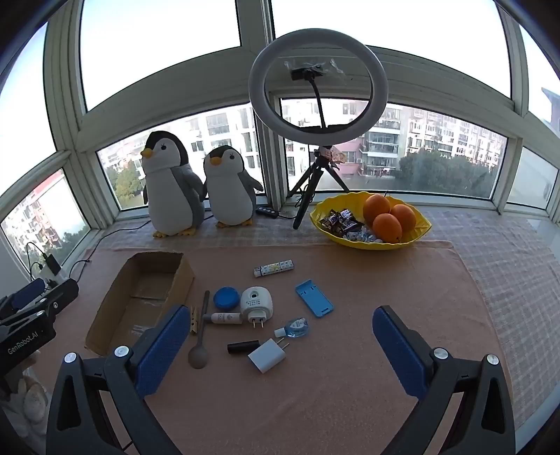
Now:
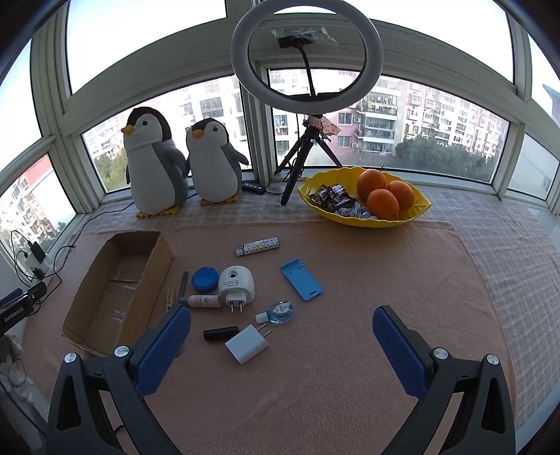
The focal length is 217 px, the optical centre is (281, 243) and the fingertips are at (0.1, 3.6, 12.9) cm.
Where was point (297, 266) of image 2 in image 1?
[310, 286]
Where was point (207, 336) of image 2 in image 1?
[230, 349]
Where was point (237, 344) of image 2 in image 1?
[258, 355]
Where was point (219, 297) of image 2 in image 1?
[241, 315]
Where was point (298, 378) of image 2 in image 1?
[312, 384]
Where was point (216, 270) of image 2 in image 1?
[236, 290]
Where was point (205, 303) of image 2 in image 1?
[228, 320]
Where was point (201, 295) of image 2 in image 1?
[223, 313]
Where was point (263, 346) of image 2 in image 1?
[282, 357]
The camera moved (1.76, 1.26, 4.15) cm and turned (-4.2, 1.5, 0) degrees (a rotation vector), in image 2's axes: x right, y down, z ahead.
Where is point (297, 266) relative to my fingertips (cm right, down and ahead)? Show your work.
In image 1: (310, 286)
Lens distortion: small
Corrected for the turn = (310, 286) rotated by (4.2, -1.5, 0) degrees = (304, 270)
Shift in x = 304 - 297 = 7 px, too small to triangulate
Estimated depth ≈ 36.7 cm
Right of the camera = (x - centre x) × depth / focal length = (297 - 281) × 36.7 / 217 = 2.7 cm
Down from the camera = (y - centre y) × depth / focal length = (266 - 243) × 36.7 / 217 = 3.9 cm
From the fingertips = (right, down, depth) - fingertips = (2.7, 3.9, 36.7) - (0.1, 3.6, 12.9) = (2.6, 0.3, 23.8) cm
Would the fingertips close on that exact spot? no
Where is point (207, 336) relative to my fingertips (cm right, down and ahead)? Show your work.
In image 1: (230, 349)
Lens distortion: too large to triangulate
Estimated depth ≈ 27.5 cm
Right of the camera ≈ -10.4 cm
Down from the camera ≈ 13.3 cm
From the fingertips = (right, down, depth) - fingertips = (-10.4, 13.3, 27.5) - (0.1, 3.6, 12.9) = (-10.5, 9.7, 14.6) cm
Would the fingertips close on that exact spot? no
